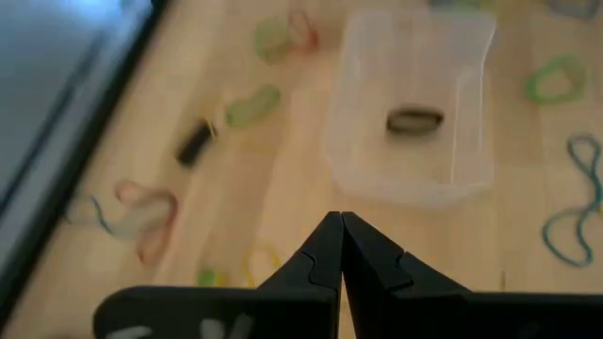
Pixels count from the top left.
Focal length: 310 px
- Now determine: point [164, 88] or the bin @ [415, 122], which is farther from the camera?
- Point [164, 88]
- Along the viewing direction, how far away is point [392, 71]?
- Approximately 38 centimeters
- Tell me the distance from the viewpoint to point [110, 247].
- Approximately 34 centimeters
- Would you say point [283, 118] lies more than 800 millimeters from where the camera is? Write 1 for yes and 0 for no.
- 0
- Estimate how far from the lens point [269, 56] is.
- Approximately 42 centimeters
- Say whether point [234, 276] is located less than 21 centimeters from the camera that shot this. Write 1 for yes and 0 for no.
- 0
